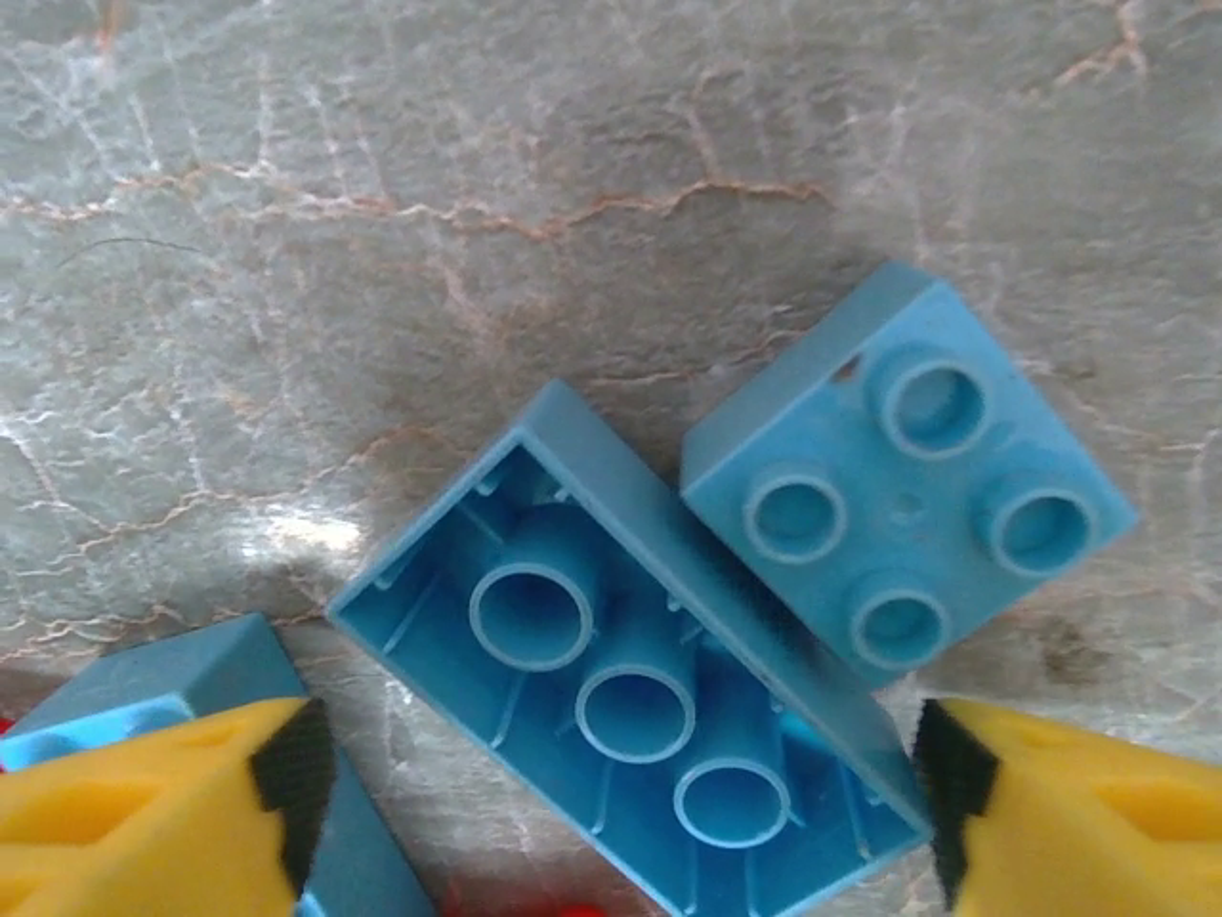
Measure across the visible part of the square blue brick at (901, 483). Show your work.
Real size: about 3.1 cm
Edges: (773, 590), (1026, 379)
Size in the image = sqrt((1026 - 773)^2 + (590 - 379)^2) = 329 px
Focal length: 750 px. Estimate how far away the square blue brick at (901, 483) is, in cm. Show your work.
Distance = focal length * real size / size in the image = 750 * 3.1 / 329 = 7.1 cm
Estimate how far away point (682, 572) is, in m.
0.07
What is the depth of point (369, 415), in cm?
9.6
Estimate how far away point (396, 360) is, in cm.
9.3
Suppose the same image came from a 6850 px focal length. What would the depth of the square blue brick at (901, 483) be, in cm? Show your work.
Distance = focal length * real size / size in the image = 6850 * 3.1 / 329 = 64.5 cm
